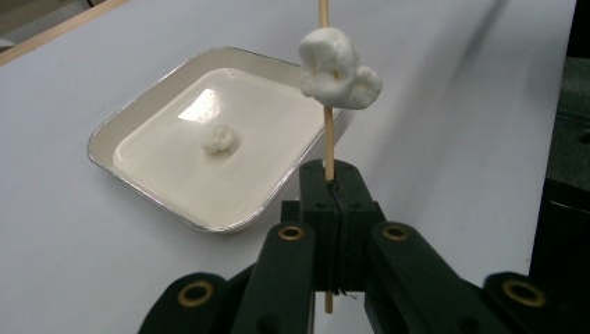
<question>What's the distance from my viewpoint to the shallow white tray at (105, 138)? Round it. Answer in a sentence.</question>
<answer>In camera coordinates, the shallow white tray at (105, 138) has a depth of 22 cm.</answer>
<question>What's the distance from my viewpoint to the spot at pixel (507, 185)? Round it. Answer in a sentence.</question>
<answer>In camera coordinates, the spot at pixel (507, 185) has a depth of 18 cm.</answer>
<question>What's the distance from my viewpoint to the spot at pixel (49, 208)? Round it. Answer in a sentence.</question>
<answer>In camera coordinates, the spot at pixel (49, 208) has a depth of 20 cm.</answer>
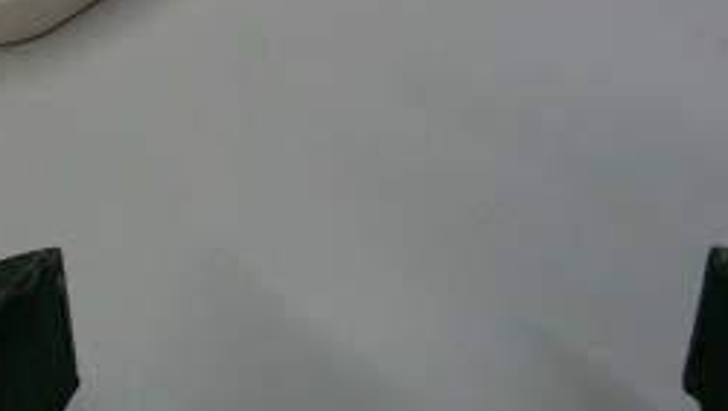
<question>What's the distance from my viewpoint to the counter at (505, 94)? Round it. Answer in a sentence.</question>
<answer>In camera coordinates, the counter at (505, 94) has a depth of 16 cm.</answer>
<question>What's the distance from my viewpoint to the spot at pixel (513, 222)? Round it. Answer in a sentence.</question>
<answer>In camera coordinates, the spot at pixel (513, 222) has a depth of 14 cm.</answer>
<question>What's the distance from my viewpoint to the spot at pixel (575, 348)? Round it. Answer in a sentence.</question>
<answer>In camera coordinates, the spot at pixel (575, 348) has a depth of 12 cm.</answer>
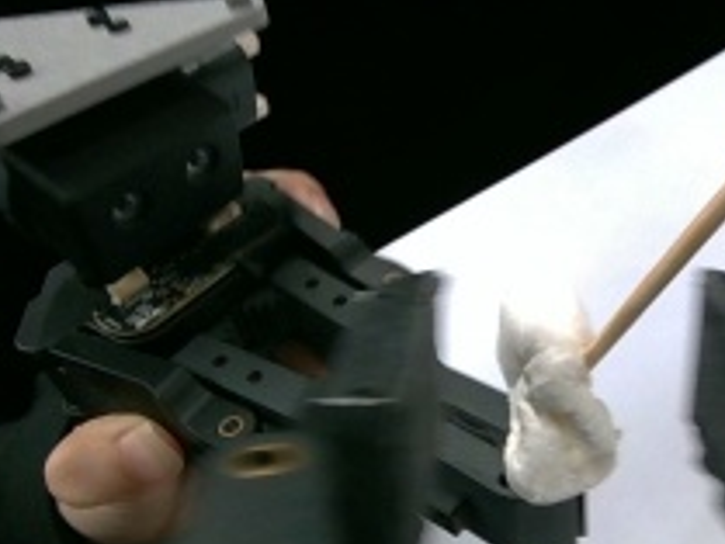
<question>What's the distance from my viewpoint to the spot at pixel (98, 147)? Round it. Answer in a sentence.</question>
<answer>In camera coordinates, the spot at pixel (98, 147) has a depth of 16 cm.</answer>
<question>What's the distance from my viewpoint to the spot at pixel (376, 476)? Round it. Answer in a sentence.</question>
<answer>In camera coordinates, the spot at pixel (376, 476) has a depth of 7 cm.</answer>
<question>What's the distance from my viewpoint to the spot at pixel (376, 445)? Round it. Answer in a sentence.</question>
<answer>In camera coordinates, the spot at pixel (376, 445) has a depth of 7 cm.</answer>
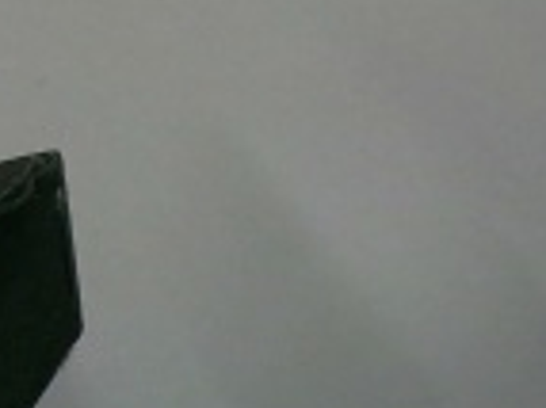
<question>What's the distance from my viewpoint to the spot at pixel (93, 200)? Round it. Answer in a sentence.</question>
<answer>In camera coordinates, the spot at pixel (93, 200) has a depth of 14 cm.</answer>
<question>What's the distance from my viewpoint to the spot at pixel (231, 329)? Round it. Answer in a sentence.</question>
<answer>In camera coordinates, the spot at pixel (231, 329) has a depth of 13 cm.</answer>
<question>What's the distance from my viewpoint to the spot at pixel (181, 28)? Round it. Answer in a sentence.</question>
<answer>In camera coordinates, the spot at pixel (181, 28) has a depth of 15 cm.</answer>
